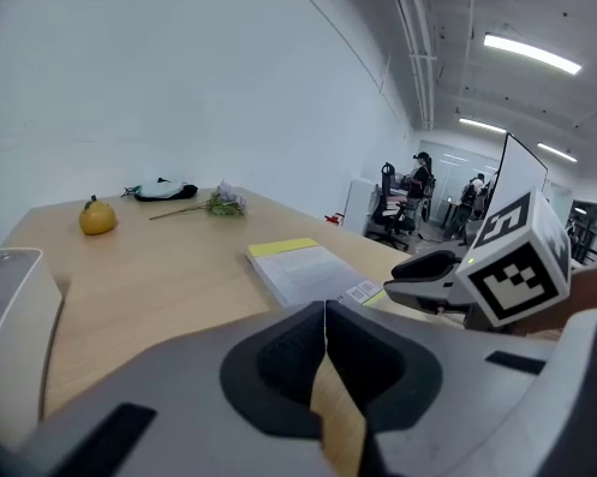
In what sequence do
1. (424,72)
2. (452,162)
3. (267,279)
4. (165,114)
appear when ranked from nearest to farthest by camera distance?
(267,279)
(165,114)
(424,72)
(452,162)

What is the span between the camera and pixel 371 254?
509 mm

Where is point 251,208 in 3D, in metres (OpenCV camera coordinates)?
(-0.189, -0.118, 0.717)

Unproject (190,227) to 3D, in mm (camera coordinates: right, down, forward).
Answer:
(-305, -24, 481)

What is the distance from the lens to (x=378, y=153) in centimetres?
252.9

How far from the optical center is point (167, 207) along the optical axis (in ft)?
1.87

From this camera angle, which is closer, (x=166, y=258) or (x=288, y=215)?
(x=166, y=258)

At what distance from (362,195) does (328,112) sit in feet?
3.89

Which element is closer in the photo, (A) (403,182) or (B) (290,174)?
(B) (290,174)

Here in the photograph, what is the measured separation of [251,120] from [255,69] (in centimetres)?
29.3

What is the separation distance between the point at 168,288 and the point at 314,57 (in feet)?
5.14

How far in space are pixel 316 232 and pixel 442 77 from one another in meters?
5.23

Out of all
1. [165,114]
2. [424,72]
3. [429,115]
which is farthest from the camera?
[429,115]

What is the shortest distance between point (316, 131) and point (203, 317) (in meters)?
1.50

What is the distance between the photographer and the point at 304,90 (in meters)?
1.04

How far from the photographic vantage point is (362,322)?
0.266 feet

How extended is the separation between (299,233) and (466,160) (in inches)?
211.19

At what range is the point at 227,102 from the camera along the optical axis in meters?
0.74

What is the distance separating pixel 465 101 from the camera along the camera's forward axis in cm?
262.4

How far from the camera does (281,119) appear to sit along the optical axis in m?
1.03

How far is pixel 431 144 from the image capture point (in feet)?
11.85

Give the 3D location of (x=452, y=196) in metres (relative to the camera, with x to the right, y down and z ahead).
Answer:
(3.970, -1.000, 3.632)
